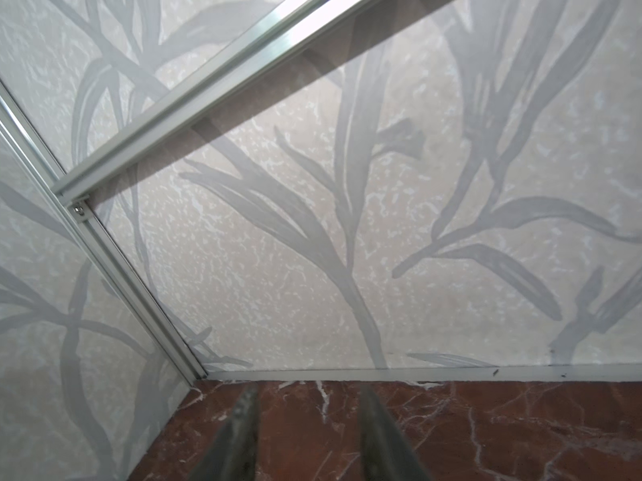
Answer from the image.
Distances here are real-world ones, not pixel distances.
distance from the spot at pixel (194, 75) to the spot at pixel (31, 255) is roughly 38 cm
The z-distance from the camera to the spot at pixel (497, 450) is 26 cm.
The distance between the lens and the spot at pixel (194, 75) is 25 cm.
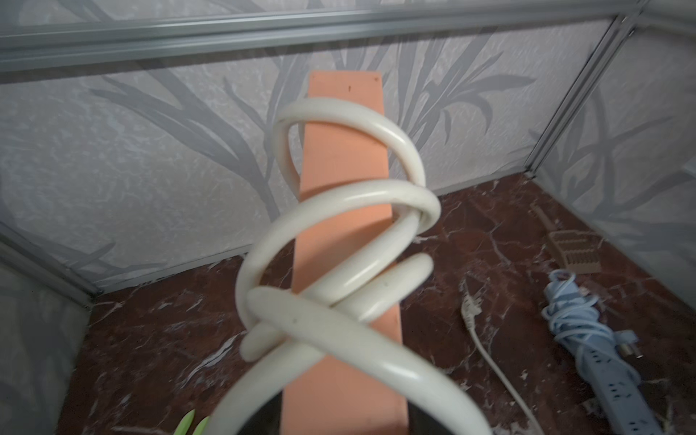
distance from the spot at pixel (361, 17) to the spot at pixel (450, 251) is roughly 46 cm
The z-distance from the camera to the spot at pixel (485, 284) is 51 cm.
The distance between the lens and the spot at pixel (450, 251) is 56 cm.
